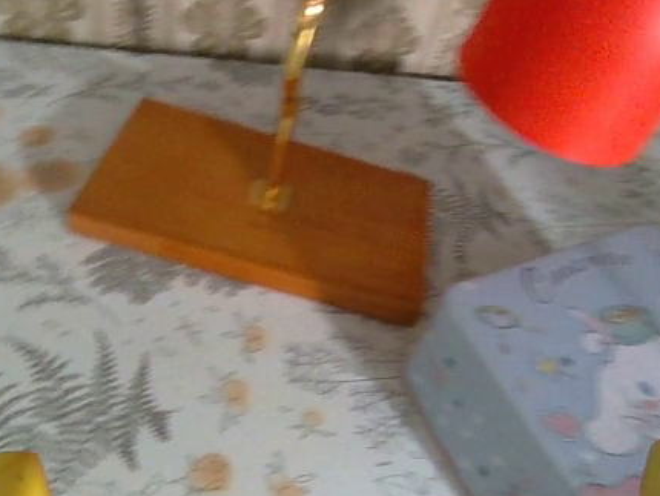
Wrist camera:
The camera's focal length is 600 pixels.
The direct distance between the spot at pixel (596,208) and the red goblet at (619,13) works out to 33 cm.
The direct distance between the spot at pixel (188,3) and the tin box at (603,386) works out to 41 cm.
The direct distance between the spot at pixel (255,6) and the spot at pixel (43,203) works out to 24 cm.
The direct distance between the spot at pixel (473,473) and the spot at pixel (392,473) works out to 4 cm.
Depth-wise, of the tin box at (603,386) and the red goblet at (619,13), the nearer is the red goblet.
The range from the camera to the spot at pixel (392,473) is 30 cm.
